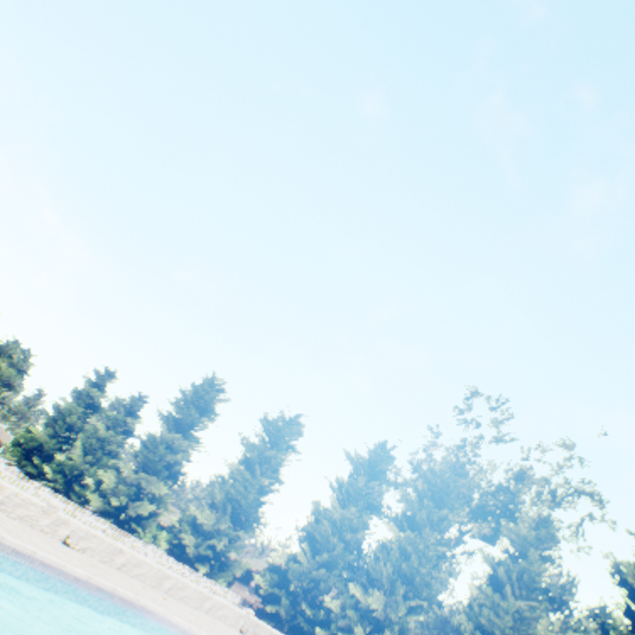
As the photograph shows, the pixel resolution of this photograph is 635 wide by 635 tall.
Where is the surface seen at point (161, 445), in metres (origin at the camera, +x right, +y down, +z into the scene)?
(-10.63, 9.19, 37.46)

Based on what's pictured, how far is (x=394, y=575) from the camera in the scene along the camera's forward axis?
23.5 metres

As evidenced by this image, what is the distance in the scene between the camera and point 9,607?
12251mm

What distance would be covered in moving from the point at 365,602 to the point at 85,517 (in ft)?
41.1

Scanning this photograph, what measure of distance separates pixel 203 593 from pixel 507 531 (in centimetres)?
1351

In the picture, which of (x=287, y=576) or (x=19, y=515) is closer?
(x=19, y=515)

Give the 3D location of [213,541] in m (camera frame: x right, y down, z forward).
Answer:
(-5.70, 12.63, 28.95)

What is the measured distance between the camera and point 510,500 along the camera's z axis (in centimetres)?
3595

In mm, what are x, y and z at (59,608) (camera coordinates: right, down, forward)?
(-6355, 7328, 13014)

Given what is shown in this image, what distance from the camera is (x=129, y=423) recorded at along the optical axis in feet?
145

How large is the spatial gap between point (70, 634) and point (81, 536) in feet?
18.1

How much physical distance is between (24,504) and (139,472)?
21431 mm

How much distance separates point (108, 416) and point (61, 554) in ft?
100

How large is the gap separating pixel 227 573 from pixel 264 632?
671cm

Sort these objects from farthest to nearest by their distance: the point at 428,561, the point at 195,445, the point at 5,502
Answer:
the point at 195,445 > the point at 428,561 > the point at 5,502

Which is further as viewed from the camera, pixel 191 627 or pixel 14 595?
pixel 191 627

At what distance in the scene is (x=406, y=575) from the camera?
22930 millimetres

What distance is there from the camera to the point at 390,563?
23.0 m

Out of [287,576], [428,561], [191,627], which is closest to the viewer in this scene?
[191,627]

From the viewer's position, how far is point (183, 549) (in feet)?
97.9

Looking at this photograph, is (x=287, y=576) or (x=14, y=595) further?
(x=287, y=576)

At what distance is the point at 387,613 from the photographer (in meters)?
22.3

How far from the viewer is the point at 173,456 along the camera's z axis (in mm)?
37033
